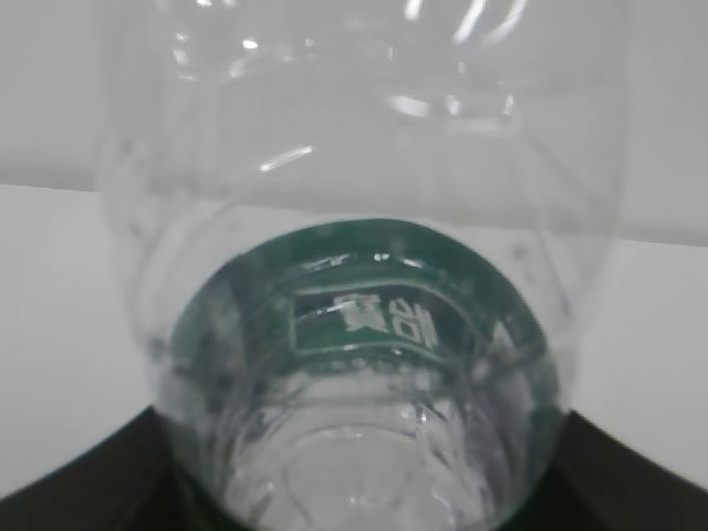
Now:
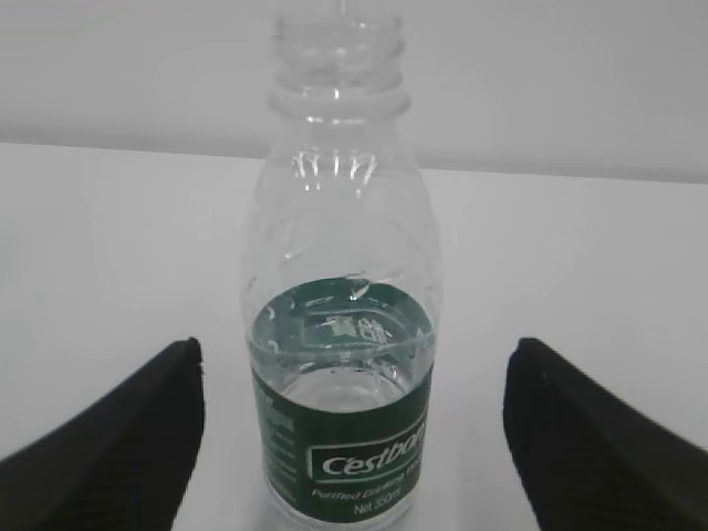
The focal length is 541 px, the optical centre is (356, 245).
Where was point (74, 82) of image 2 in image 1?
[9, 111]
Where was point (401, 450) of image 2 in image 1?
out of view
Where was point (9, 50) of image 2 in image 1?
out of view
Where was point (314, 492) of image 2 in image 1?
out of view
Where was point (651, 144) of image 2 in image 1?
[662, 201]
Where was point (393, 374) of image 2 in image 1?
moved
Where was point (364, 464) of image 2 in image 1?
out of view
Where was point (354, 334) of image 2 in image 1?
moved
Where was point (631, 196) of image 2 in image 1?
[643, 263]
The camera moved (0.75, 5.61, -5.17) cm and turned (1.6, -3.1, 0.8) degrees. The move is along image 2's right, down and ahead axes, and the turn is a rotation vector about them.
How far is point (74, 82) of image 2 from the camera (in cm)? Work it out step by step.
In image 1: (9, 111)
Lens distortion: small
With the camera's turn undone = (9, 111) rotated by (-1.6, 3.1, -0.8) degrees = (49, 135)
Disparity in y = 135 − 82 = 53 px
Pixels from centre = 135 − 245 = -110 px
Depth = (focal length × move down − pixels from centre × move ahead) / disparity = (541 × 5.61 − (-110) × (-5.17)) / 53 = (3035.01 − 568.7) / 53 = 2466.31 / 53 = 46.5 cm
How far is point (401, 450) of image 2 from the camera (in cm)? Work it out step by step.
In image 1: out of view, so can't triangulate
Depth ≈ 17.0 cm
